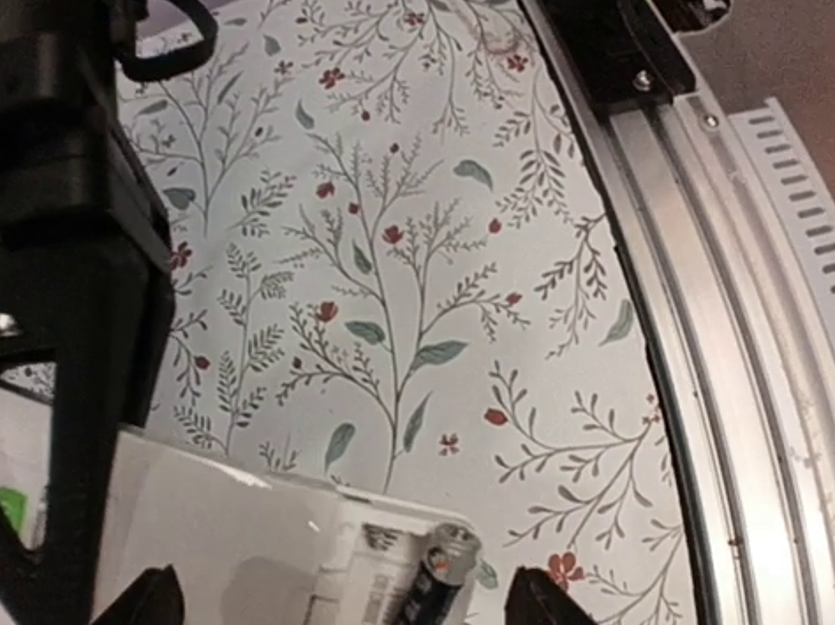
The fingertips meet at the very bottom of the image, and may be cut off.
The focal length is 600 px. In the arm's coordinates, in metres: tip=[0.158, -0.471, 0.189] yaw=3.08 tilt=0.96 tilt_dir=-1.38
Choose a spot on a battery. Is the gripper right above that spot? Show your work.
Battery: at (450, 558)
Going straight down, the gripper lands at: (382, 601)
Offset right in the image ≈ 0.016 m
Offset up in the image ≈ 0.008 m
Image right, in the arm's axes = (cos(yaw), sin(yaw)) = (cos(3.08), sin(3.08)) = (-0.998, 0.062)
Image up, in the arm's axes = (-sin(yaw), cos(yaw)) = (-0.062, -0.998)
Move = offset right · image right + offset up · image up = 0.016 · (-0.998, 0.062) + 0.008 · (-0.062, -0.998) = (-0.016, -0.007) m
New position = tip + move = (0.158, -0.471) + (-0.016, -0.007) = (0.142, -0.478) m
Length of the move = √((-0.016)² + (-0.007)²) = 0.017 m
Lined up (within 0.02 m)? 0.017 < 0.02, so yes
